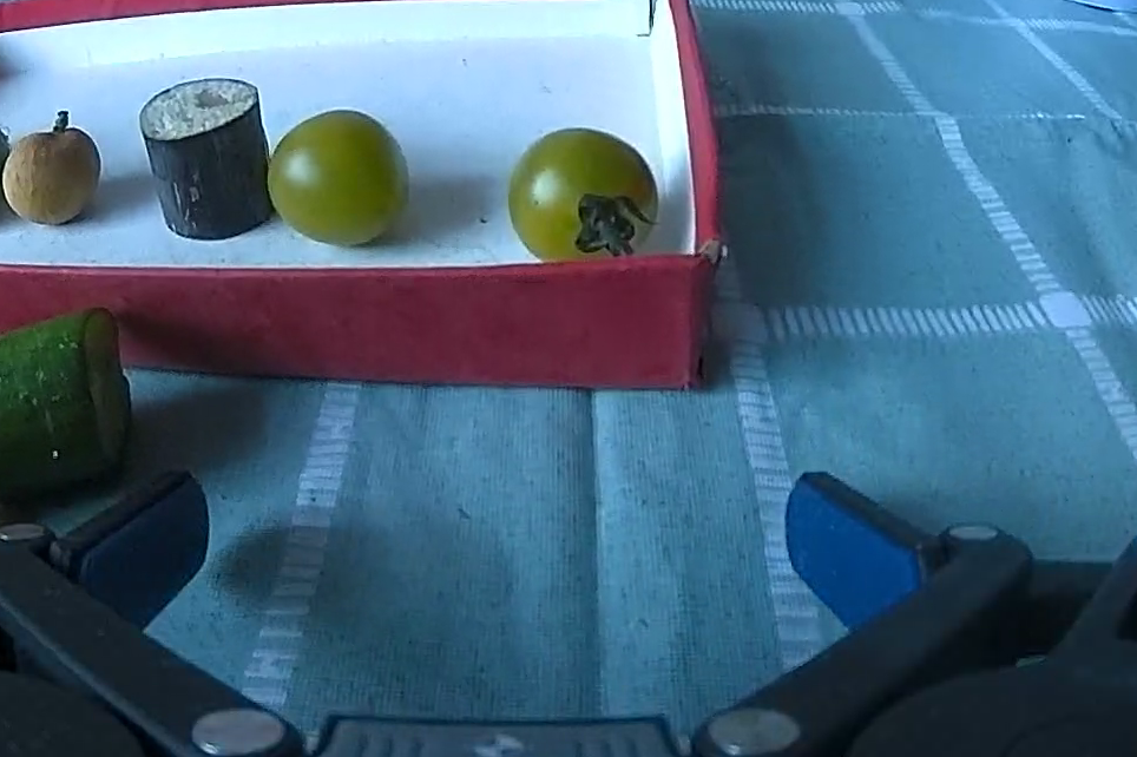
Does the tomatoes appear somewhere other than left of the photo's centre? No.
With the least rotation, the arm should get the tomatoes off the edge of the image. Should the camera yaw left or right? Right.
